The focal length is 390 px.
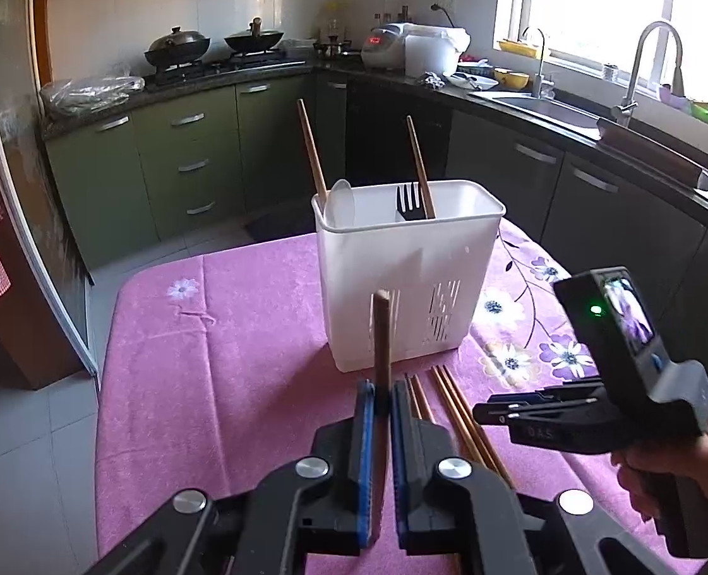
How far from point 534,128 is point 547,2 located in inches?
37.56

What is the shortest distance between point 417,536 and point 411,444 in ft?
0.079

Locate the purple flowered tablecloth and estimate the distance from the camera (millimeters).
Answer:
[232, 363], 367 millimeters

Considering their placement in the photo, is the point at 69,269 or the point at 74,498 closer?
the point at 74,498

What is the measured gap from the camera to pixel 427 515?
0.223 ft

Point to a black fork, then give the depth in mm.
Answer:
(407,202), 323 mm

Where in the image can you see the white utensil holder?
(409, 274)

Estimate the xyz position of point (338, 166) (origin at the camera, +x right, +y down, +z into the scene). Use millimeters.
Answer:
(-80, -580, 1800)

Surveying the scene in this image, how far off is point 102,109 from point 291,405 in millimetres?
1559

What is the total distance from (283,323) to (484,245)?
225 millimetres

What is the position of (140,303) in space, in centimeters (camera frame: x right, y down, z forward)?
(-26.8, 1.9, 43.4)

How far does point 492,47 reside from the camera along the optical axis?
1407mm

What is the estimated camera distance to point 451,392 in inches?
13.36

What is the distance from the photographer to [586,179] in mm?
795

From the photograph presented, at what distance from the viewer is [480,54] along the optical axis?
1.474 m

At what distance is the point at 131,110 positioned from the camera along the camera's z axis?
129.5cm

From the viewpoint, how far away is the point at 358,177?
1.686m

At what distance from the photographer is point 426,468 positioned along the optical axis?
0.264 ft

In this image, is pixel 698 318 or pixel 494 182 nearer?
pixel 698 318

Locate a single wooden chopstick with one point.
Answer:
(382, 350)

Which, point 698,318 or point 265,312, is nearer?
point 265,312
